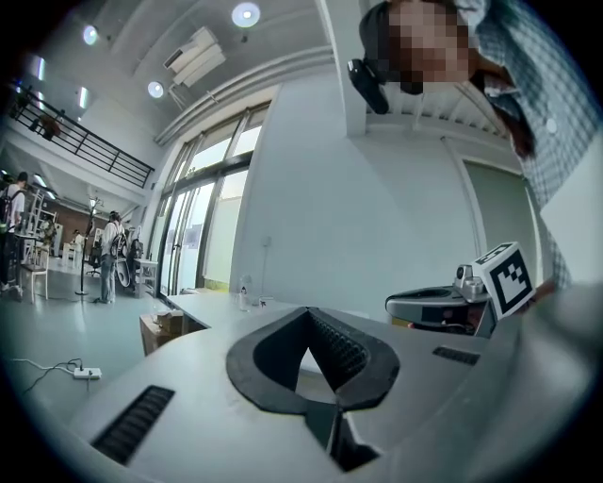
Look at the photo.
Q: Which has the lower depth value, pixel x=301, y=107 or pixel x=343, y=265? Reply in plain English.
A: Looking at pixel x=301, y=107 and pixel x=343, y=265, the camera sits closer to pixel x=343, y=265.
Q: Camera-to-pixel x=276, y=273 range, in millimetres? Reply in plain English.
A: Pixel x=276, y=273 sits 1207 mm from the camera.
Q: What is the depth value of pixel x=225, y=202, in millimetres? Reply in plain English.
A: Pixel x=225, y=202 is at a depth of 2090 mm.
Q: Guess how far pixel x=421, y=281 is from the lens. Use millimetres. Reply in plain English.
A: The z-distance from the camera to pixel x=421, y=281 is 868 mm.
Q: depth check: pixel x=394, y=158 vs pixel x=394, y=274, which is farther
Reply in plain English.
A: Between pixel x=394, y=158 and pixel x=394, y=274, the more distant from the lens is pixel x=394, y=158.
